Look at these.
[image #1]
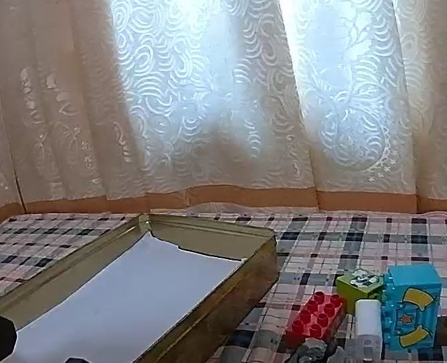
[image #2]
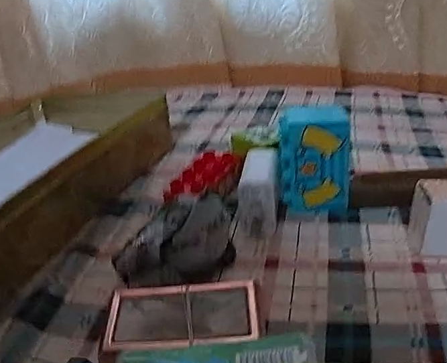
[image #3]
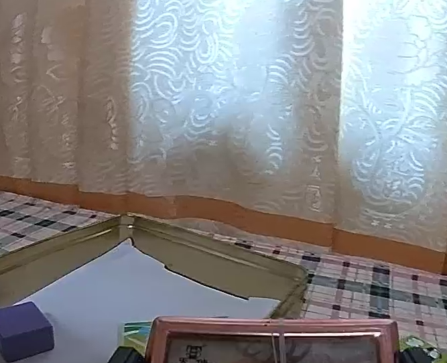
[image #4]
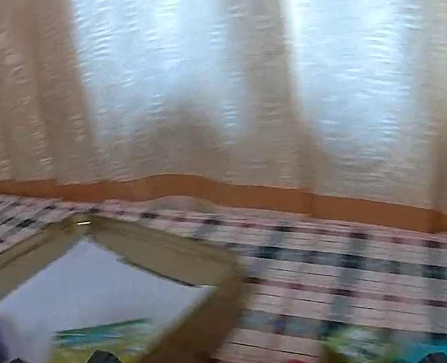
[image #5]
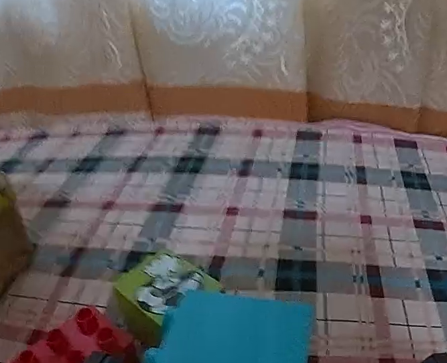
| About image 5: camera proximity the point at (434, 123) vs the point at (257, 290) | The point at (257, 290) |
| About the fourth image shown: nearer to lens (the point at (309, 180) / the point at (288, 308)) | The point at (288, 308) |
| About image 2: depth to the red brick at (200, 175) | 29.0 cm |
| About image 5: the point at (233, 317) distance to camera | 10.8 cm |
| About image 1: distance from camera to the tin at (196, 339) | 30.3 cm |
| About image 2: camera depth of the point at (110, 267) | 23.8 cm |
